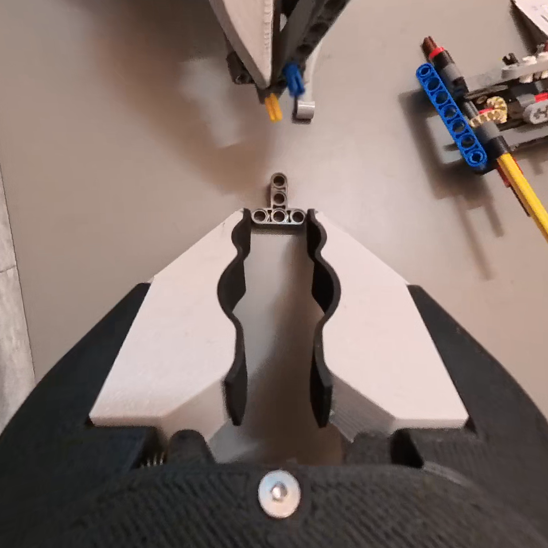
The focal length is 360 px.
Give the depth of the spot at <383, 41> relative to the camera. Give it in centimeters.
17.2 cm.
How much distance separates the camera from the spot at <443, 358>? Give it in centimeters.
7.5 cm.
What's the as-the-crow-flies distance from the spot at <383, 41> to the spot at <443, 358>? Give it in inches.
6.7 in.
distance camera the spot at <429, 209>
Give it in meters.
0.161 m.
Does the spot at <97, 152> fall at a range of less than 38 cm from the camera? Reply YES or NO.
YES.
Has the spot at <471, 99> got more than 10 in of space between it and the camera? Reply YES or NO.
NO.
